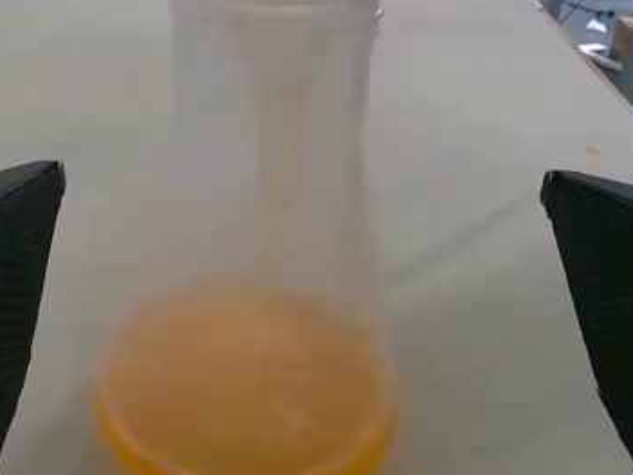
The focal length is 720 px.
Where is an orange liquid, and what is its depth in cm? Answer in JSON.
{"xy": [247, 400], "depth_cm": 21.1}
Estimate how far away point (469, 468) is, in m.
0.195
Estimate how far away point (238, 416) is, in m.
0.205
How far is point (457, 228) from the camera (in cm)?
30.6
